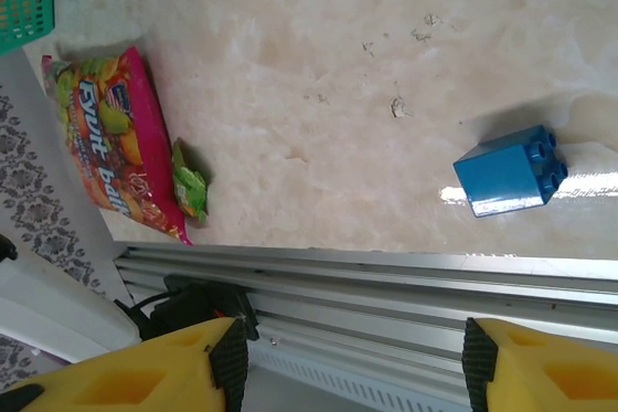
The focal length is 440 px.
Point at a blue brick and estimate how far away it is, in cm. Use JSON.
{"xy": [511, 172], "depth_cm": 20.4}
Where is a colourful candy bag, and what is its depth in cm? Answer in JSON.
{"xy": [104, 97], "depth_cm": 44.3}
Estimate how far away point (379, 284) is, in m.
0.36
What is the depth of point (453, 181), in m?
0.26
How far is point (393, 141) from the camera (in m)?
0.28
